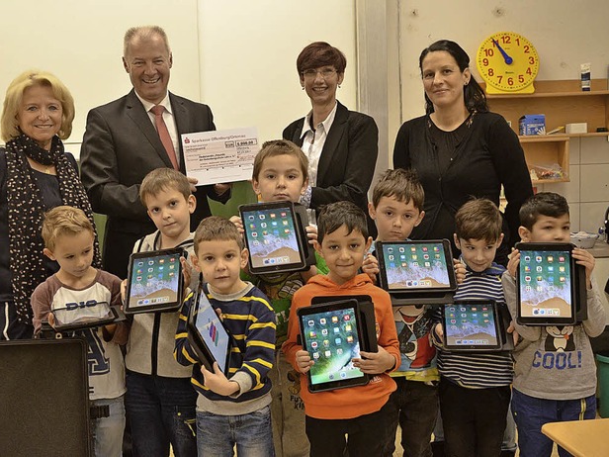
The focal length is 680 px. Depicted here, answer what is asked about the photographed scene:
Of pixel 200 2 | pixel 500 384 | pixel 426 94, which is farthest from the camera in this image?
pixel 200 2

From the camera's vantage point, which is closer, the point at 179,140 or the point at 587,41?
the point at 179,140

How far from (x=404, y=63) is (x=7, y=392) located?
399 centimetres

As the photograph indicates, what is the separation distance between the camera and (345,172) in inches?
112

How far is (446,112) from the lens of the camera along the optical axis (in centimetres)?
276

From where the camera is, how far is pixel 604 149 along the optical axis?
5193mm

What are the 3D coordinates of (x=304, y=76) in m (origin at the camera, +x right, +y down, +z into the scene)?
(0.00, -0.65, 2.93)

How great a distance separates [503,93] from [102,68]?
2816 mm

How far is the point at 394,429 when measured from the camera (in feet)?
7.71

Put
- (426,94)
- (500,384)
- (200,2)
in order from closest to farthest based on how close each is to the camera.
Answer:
(500,384) → (426,94) → (200,2)

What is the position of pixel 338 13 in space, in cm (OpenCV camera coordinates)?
(22, -141, 449)

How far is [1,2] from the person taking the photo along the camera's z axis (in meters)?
4.18

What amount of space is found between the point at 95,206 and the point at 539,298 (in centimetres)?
171

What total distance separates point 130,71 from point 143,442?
1.47m

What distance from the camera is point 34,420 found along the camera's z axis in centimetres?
166

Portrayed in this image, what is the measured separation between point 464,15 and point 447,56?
8.46ft

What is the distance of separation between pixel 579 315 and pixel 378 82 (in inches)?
107

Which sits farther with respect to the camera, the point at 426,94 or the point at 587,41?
the point at 587,41

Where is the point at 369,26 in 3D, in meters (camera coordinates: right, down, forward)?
(0.43, -1.34, 4.52)

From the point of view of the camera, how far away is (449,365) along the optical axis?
2370mm

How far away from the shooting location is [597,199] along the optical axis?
5.22 metres

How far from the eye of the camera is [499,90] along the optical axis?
16.4ft
